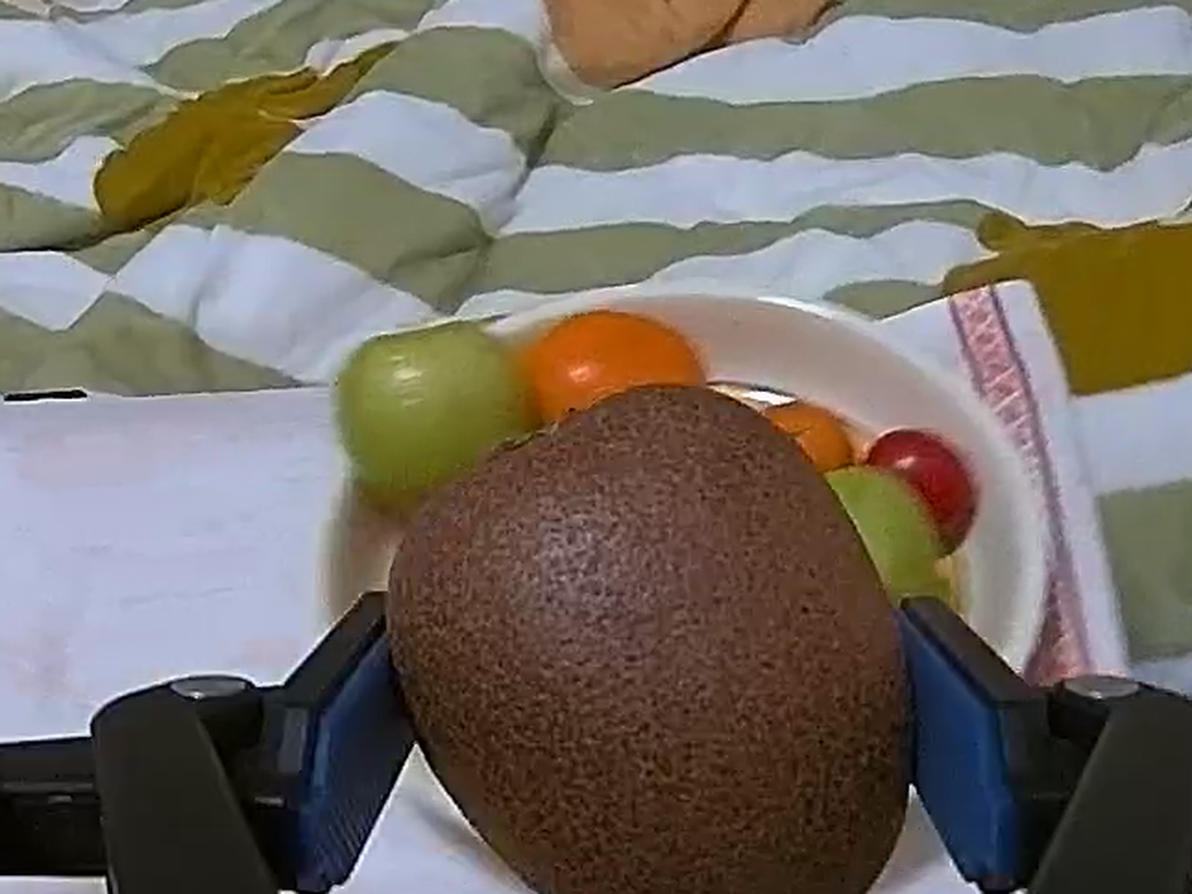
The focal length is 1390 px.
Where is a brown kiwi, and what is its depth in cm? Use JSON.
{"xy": [655, 676], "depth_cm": 11.3}
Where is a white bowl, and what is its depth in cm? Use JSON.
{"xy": [982, 447], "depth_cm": 38.8}
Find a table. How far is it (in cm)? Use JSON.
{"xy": [109, 529], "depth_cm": 42.2}
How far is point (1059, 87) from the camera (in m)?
0.865
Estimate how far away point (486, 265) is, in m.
0.804
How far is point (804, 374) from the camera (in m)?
0.433
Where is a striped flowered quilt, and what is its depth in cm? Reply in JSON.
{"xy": [350, 85], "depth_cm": 91.0}
